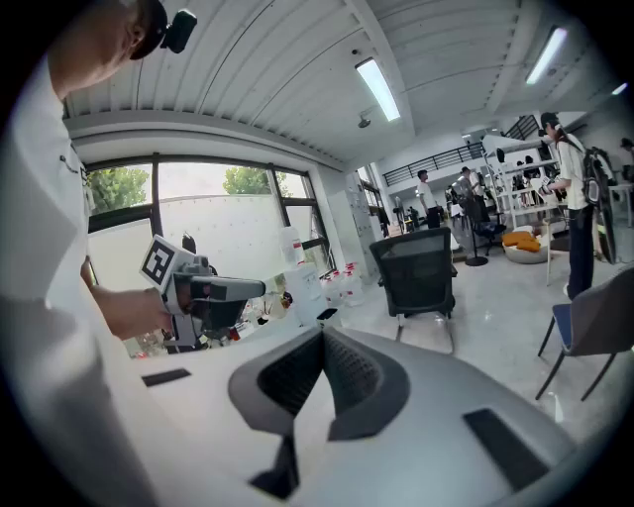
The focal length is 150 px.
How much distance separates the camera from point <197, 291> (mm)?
176 millimeters.
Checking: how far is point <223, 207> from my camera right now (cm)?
169.8 centimeters.
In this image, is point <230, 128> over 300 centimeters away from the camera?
No.
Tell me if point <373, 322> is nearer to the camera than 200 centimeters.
Yes.
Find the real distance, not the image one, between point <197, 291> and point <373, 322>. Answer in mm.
1820 millimeters.
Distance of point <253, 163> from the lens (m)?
2.075 meters.
